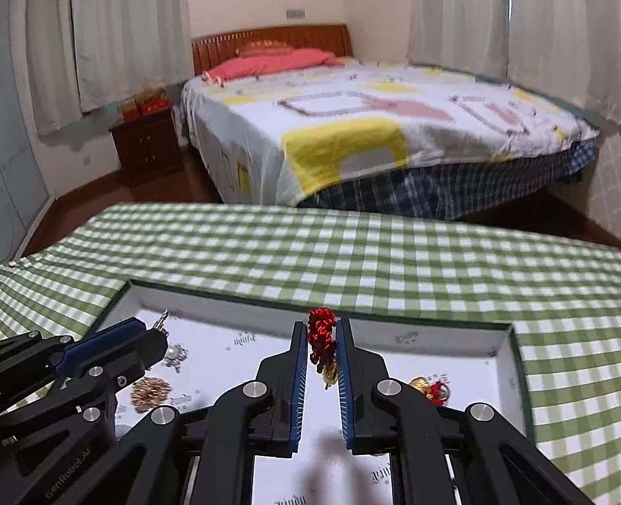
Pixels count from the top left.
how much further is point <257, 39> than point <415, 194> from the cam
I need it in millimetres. It's 1436 mm deeper.
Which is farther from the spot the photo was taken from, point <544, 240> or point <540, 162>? That's point <540, 162>.
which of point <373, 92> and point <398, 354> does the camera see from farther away Point <373, 92> is the farther one.
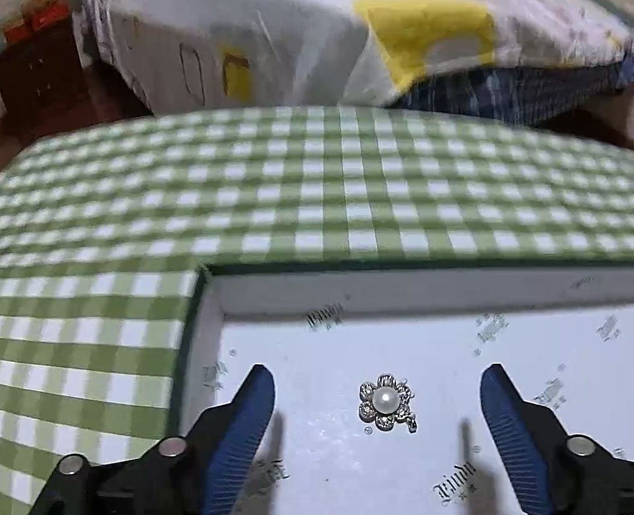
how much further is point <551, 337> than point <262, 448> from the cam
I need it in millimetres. It's 22 mm deeper.
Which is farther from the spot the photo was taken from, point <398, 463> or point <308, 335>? That's point <308, 335>.
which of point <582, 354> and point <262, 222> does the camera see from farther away Point <262, 222> is the farther one.
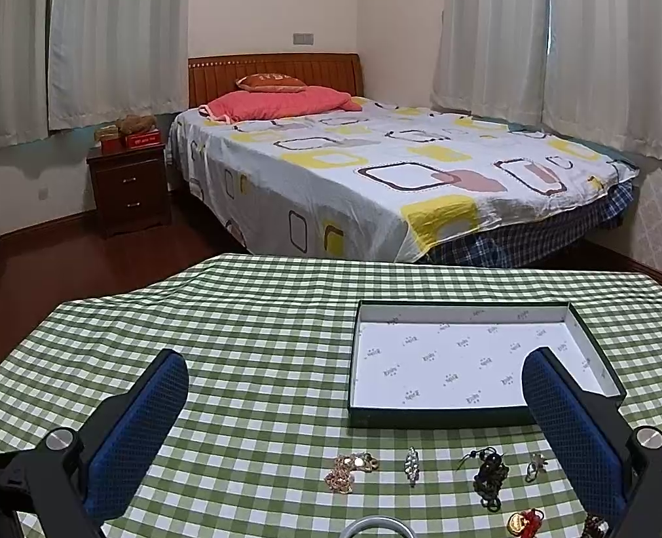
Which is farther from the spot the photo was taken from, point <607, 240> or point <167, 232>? That's point <167, 232>.
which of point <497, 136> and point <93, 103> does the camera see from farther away Point <93, 103> is the farther one.
